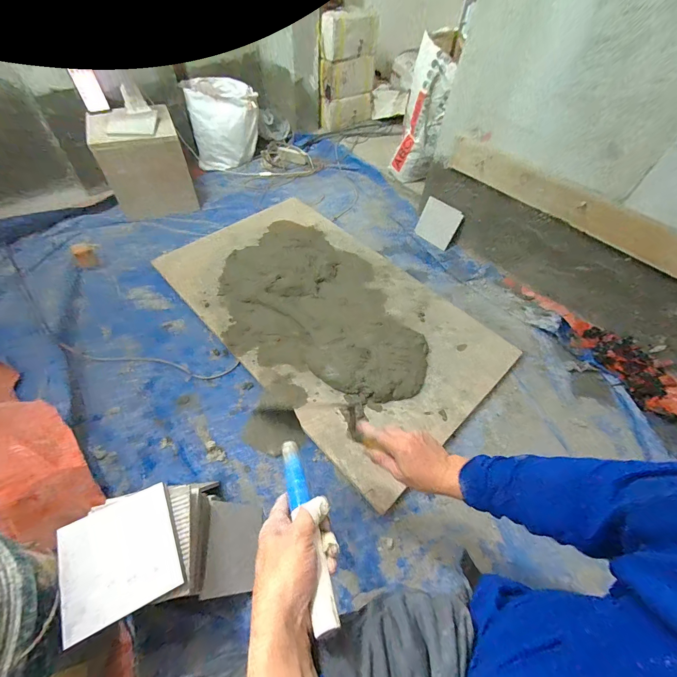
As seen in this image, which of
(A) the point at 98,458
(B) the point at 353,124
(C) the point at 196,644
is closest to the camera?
(C) the point at 196,644

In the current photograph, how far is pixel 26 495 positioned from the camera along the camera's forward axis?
0.629 meters

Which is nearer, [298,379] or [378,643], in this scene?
[378,643]

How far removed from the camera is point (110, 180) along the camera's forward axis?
1.207 meters

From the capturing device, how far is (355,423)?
0.545 meters

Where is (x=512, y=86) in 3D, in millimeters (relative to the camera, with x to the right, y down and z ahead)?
(527, -763, 977)

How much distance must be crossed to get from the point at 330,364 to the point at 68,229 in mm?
1208

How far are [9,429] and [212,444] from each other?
1.292 ft

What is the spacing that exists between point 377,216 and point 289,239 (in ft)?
1.655

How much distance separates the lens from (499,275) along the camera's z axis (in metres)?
1.257

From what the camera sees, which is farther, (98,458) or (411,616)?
(98,458)

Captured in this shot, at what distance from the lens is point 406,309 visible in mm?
1084

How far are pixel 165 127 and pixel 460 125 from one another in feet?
3.468

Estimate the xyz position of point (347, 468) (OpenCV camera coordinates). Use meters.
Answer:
(0.021, 0.311, 0.773)

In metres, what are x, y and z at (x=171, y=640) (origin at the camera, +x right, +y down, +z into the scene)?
(-0.289, 0.525, 0.562)

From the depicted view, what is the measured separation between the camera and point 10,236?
118.1 cm

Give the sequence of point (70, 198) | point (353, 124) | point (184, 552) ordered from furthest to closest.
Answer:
point (353, 124) > point (70, 198) > point (184, 552)

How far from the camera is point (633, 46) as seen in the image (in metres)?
0.740

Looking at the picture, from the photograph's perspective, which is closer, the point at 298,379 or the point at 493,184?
the point at 298,379

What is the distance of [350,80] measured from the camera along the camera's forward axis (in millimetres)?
1719

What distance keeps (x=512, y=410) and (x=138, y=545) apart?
0.913 m

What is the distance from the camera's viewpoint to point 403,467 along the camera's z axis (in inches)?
19.42

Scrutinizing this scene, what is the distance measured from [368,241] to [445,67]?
67.2cm
